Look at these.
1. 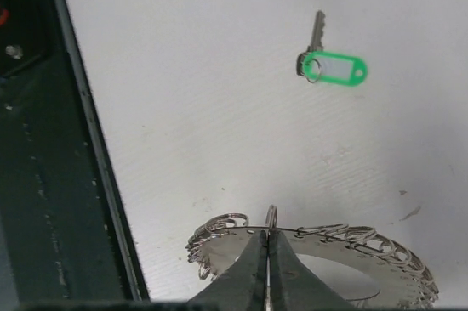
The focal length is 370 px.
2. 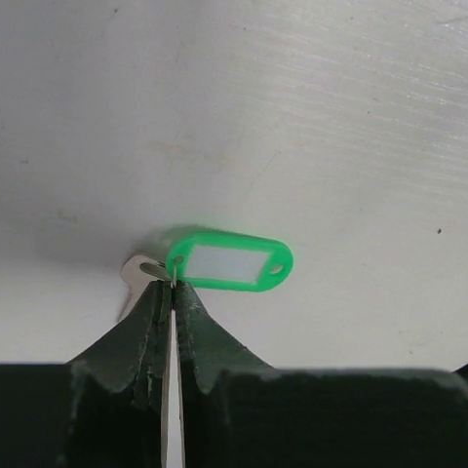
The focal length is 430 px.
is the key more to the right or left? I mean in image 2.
Left.

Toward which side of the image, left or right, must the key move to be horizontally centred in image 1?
Left.

